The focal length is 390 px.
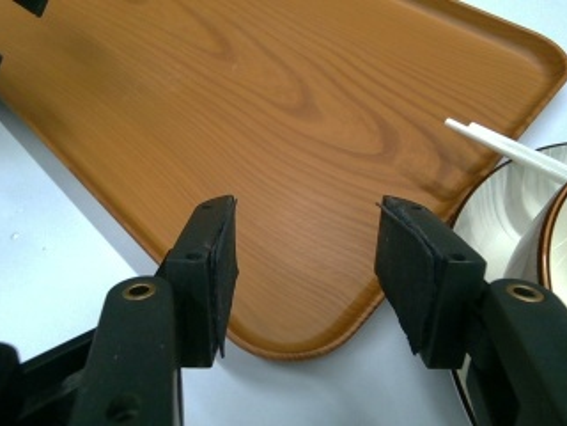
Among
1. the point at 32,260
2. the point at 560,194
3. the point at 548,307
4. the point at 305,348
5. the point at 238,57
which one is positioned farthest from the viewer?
the point at 238,57

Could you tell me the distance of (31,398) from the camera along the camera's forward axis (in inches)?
2.33

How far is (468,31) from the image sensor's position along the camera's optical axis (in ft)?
0.86

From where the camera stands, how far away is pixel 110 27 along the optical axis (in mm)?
266

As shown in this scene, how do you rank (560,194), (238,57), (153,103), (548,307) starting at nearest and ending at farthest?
1. (548,307)
2. (560,194)
3. (153,103)
4. (238,57)

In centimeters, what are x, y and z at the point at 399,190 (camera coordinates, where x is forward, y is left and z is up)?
(19.1, -5.7, 1.1)

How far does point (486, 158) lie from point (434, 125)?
1.28 inches

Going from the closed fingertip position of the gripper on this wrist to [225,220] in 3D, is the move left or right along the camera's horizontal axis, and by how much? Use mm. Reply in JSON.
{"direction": "left", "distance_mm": 19}

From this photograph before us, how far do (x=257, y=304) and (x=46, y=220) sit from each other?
11.1 centimetres

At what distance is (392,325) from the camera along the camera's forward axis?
0.515ft

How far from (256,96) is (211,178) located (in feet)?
0.21

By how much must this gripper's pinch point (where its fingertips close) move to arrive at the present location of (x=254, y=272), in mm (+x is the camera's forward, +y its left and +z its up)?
(54, 19, -19)

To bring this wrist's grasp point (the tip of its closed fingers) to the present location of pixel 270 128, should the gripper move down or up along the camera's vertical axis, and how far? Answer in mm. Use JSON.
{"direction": "up", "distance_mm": 53}

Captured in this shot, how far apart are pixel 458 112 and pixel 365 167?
71mm

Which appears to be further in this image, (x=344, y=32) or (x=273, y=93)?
(x=344, y=32)

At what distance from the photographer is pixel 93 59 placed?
24.6 centimetres

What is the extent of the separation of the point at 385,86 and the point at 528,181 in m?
0.10

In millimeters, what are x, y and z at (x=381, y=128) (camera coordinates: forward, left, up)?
(214, -54, 46)

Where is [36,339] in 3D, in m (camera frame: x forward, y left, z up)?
(0.151, 0.099, -0.051)

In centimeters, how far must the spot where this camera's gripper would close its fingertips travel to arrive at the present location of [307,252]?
6.0

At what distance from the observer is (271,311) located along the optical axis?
157 mm

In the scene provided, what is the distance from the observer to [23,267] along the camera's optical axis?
0.552 feet

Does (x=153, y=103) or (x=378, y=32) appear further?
(x=378, y=32)

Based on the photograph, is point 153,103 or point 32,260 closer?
point 32,260

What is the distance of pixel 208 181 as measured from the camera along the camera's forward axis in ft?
0.63

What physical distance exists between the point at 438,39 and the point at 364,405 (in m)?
0.23

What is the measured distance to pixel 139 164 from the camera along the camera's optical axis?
19.8cm
